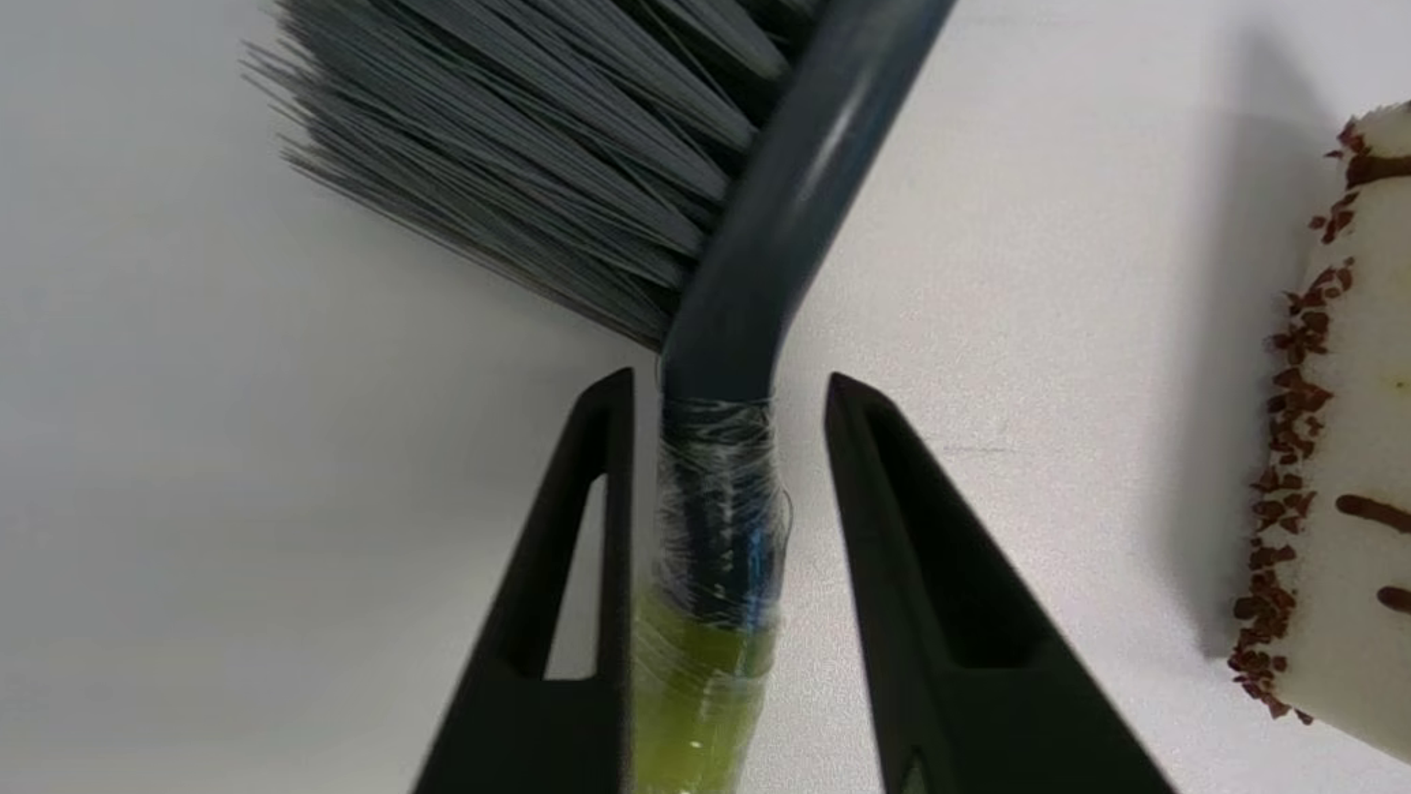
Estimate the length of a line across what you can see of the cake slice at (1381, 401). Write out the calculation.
Real size ≈ 9.7 cm
Edge pixels: (1381, 109), (1381, 748)
Apparent size = 748 - 109 = 639 px
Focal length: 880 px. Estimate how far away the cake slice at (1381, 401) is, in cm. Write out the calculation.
Distance from the camera = focal length * real size / apparent size = 880 * 9.7 / 639 = 13.4 cm
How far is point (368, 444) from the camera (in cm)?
14.6
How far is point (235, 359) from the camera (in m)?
0.143
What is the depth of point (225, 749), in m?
0.152
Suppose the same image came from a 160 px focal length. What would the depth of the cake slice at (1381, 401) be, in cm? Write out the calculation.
Distance from the camera = focal length * real size / apparent size = 160 * 9.7 / 639 = 2.4 cm
